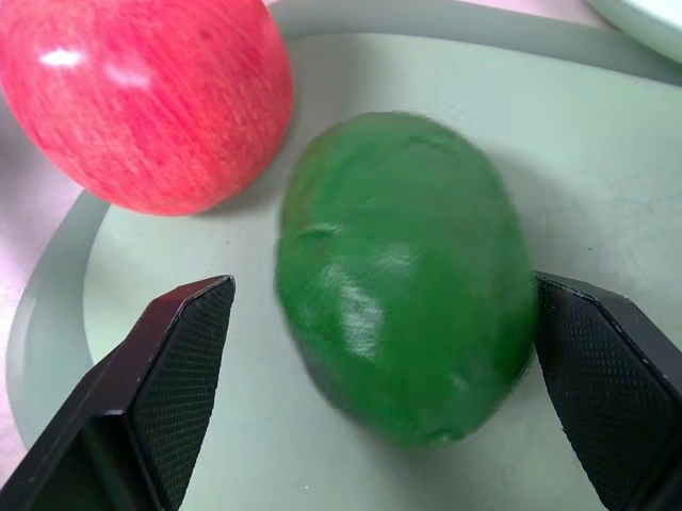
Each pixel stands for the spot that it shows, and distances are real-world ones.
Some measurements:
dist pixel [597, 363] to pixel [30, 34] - 14 cm
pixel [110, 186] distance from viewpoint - 11 cm
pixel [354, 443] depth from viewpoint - 11 cm
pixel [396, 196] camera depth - 8 cm
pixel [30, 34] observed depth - 10 cm
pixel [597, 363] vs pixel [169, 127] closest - Pixel [597, 363]
